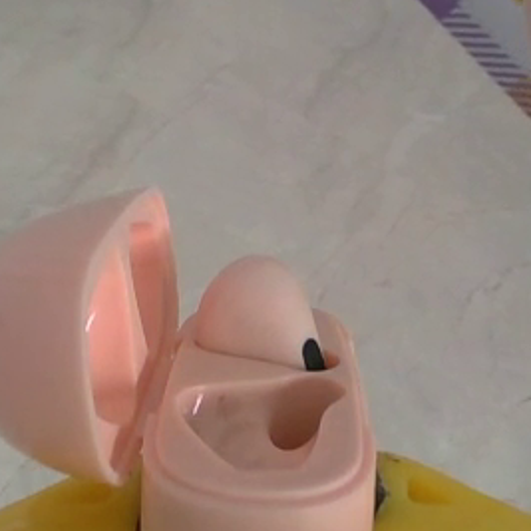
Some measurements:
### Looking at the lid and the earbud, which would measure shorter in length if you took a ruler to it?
earbud

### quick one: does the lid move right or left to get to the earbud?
right

